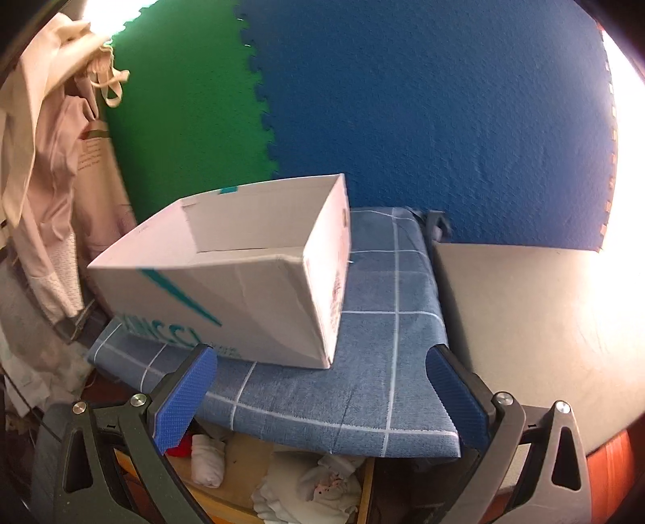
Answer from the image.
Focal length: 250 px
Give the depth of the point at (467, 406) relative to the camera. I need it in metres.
0.066 m
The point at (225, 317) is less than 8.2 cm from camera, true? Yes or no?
no
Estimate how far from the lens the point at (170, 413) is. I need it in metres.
0.063 m
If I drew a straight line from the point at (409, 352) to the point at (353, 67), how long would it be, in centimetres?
50.9 cm
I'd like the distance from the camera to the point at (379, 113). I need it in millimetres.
421 mm
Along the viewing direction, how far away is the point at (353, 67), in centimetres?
36.7 cm
